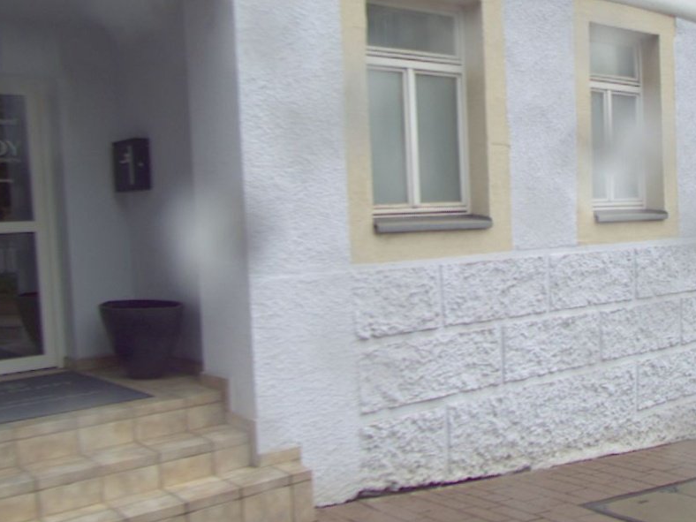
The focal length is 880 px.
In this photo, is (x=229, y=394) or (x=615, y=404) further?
(x=615, y=404)

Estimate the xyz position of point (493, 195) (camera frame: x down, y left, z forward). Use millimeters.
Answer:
(-439, -1017, 6040)

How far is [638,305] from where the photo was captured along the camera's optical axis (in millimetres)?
6956

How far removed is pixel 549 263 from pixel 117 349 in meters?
3.08

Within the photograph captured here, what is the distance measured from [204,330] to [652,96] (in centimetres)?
425

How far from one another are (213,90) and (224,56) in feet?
0.71

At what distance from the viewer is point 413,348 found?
18.4 ft

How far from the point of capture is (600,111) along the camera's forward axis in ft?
23.2

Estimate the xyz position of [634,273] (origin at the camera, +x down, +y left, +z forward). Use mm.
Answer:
(94, -2327, 6919)

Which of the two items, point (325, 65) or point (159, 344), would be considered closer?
point (325, 65)

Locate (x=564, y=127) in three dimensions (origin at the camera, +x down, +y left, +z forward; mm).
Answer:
(-967, -1626, 6463)

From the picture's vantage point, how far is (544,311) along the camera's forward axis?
6.35 metres

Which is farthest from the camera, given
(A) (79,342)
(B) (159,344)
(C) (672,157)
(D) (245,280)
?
(C) (672,157)

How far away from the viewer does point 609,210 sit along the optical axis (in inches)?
273

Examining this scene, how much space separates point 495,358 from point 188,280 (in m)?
2.13

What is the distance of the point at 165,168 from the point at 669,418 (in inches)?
178

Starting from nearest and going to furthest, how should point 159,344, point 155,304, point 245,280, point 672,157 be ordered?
point 245,280 → point 159,344 → point 155,304 → point 672,157

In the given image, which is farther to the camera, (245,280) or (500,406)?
(500,406)

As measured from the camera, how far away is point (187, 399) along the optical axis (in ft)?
16.7

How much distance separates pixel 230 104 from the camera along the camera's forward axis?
501cm

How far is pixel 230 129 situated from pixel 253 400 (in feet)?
4.83

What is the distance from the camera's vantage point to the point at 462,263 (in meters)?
5.86

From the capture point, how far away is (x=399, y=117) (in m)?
5.87
